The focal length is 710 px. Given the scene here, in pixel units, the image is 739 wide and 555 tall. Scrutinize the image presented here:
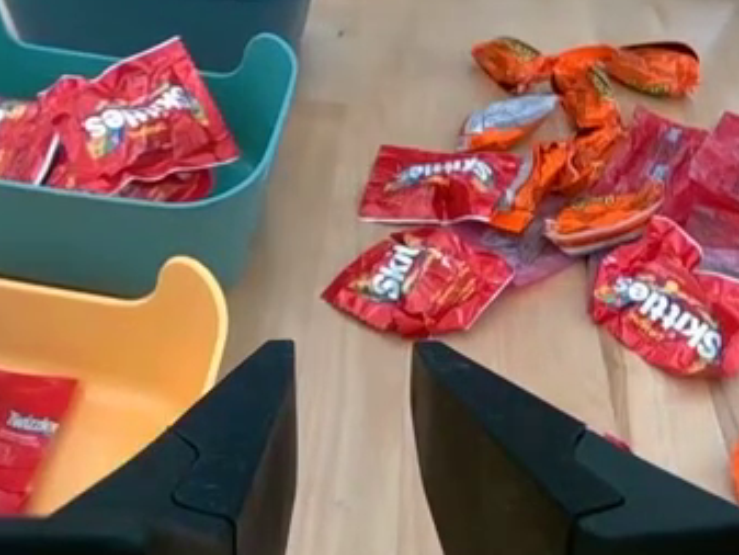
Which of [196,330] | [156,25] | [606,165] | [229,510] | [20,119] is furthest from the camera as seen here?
[606,165]

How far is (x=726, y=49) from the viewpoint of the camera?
0.586m

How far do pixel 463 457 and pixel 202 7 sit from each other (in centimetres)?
36.5

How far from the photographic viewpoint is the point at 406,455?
0.977ft

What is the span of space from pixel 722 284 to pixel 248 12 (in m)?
0.287

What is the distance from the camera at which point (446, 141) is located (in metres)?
0.449

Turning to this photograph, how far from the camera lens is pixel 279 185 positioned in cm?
40.1

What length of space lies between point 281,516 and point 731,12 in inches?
27.24

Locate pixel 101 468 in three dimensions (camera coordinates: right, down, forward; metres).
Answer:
(-0.103, 0.073, 0.266)

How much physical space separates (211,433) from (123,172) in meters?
0.272

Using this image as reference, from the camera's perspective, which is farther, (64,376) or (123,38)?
(123,38)

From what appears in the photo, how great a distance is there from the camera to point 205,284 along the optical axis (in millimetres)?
238

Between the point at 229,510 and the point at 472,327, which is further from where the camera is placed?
the point at 472,327

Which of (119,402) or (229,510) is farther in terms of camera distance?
(119,402)

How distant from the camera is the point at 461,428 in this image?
8.6 cm

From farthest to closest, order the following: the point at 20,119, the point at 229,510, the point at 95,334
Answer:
the point at 20,119
the point at 95,334
the point at 229,510

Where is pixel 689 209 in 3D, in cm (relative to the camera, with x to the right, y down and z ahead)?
(18.1, -3.9, 42.2)

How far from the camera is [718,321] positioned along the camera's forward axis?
35.7cm

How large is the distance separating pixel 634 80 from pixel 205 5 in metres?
0.307

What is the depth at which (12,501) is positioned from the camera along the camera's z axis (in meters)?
0.245

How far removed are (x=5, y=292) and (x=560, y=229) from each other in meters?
0.267

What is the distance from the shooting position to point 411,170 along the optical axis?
0.406 m

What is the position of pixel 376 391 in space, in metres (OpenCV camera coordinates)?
(0.002, 0.050, 0.317)
